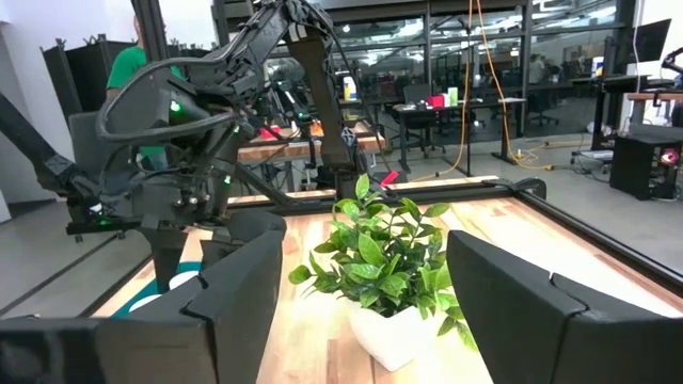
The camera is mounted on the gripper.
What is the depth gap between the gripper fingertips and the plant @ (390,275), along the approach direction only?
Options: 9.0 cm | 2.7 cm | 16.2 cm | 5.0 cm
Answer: 16.2 cm
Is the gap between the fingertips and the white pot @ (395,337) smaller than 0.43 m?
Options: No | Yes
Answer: Yes
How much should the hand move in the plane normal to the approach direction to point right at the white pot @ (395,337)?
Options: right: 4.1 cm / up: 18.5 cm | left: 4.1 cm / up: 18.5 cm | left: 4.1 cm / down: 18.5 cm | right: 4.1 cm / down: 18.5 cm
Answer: right: 4.1 cm / down: 18.5 cm
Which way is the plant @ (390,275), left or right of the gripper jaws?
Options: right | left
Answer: right
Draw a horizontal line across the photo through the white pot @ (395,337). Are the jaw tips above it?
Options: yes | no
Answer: yes
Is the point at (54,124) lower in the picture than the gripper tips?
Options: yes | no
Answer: no
